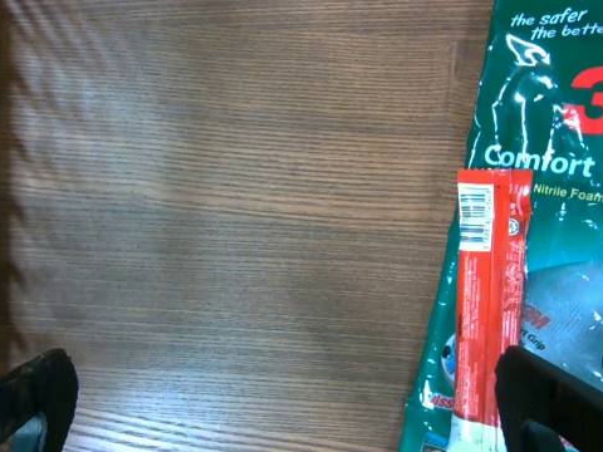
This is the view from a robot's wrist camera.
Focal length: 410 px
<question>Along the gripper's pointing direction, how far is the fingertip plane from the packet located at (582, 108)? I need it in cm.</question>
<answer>The fingertips would come level with the packet located at (582, 108) after a forward move of 11.5 cm.</answer>
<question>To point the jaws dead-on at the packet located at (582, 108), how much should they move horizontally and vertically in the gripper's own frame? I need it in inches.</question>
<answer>To center the packet located at (582, 108) on the tool axis, the gripper moves 5.2 in to the right and 1.6 in up.</answer>
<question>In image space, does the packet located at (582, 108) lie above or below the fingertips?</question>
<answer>The packet located at (582, 108) appears above the fingertips in the picture.</answer>
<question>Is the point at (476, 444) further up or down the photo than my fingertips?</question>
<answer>In the photo, the point at (476, 444) appears further down.</answer>
